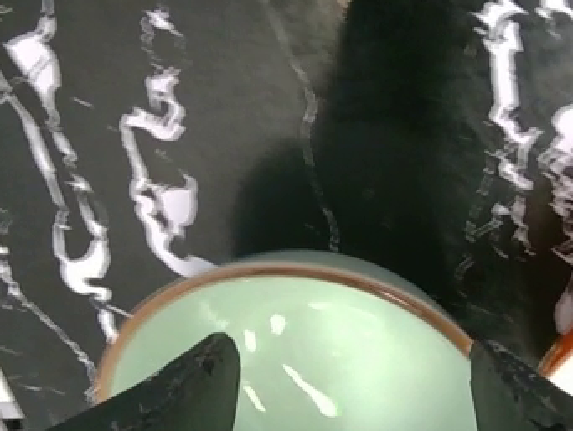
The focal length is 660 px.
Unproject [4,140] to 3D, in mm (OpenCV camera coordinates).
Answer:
(-95, -25, 236)

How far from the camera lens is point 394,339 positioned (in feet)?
0.662

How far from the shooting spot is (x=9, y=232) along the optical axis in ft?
0.827

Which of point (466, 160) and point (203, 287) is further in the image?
point (466, 160)

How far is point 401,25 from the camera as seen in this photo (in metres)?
0.188

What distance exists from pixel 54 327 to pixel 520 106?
19.3cm

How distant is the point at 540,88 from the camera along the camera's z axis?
18.5cm

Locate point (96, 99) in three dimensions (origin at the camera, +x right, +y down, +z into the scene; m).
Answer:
(-0.060, -0.037, 0.221)

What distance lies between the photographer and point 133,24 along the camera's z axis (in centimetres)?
20.8

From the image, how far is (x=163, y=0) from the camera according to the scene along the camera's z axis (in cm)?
20.3

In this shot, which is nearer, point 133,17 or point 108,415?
point 108,415

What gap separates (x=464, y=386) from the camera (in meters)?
0.183

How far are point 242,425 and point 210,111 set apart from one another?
0.335 feet

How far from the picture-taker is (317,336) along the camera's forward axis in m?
0.209

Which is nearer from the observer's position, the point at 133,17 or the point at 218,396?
the point at 218,396

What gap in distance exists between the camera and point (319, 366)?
21.3 centimetres

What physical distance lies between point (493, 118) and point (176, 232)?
0.114 m

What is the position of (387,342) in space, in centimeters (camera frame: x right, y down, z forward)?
(3.2, 4.0, 20.3)

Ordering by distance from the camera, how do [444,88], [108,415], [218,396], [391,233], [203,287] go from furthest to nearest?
1. [391,233]
2. [444,88]
3. [203,287]
4. [218,396]
5. [108,415]

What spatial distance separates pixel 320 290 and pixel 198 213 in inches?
2.18

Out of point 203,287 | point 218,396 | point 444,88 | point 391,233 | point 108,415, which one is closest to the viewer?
point 108,415

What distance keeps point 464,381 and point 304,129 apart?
3.58 inches
